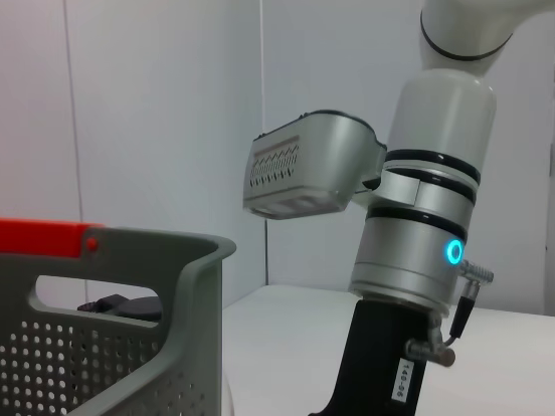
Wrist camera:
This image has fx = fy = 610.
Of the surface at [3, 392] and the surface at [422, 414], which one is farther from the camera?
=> The surface at [422, 414].
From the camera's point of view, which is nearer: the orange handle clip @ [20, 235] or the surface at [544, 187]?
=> Going with the orange handle clip @ [20, 235].
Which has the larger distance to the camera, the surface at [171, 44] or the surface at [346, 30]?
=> the surface at [346, 30]
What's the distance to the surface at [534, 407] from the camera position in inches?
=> Close to 21.3 inches.
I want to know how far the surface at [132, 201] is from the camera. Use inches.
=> I'd estimate 25.5 inches.
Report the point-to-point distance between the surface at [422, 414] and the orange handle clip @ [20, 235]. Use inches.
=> Best guess: 14.0 inches.
